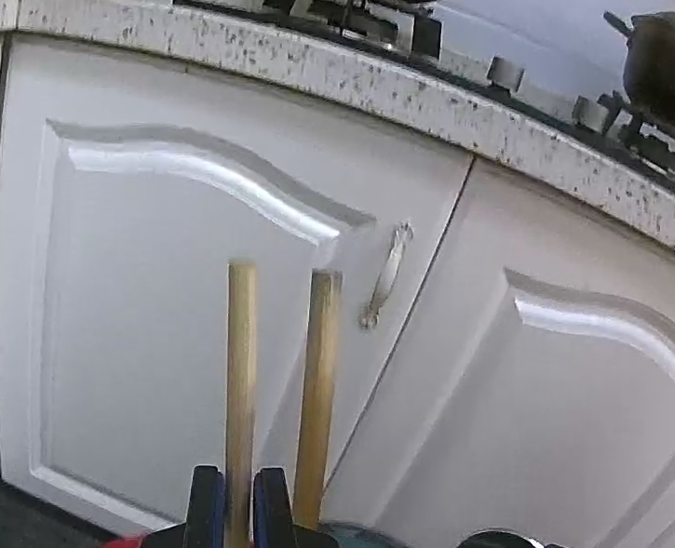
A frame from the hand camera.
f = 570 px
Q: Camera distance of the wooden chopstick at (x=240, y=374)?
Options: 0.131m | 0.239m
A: 0.131m
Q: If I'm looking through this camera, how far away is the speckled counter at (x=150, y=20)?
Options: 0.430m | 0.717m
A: 0.430m
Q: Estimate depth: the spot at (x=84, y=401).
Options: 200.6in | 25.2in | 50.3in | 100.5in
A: 25.2in
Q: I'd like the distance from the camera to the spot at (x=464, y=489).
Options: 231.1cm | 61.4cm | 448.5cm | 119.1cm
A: 61.4cm
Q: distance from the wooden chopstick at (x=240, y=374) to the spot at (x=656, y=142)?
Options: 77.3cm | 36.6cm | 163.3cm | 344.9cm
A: 77.3cm
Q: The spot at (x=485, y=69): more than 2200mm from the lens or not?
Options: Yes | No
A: No
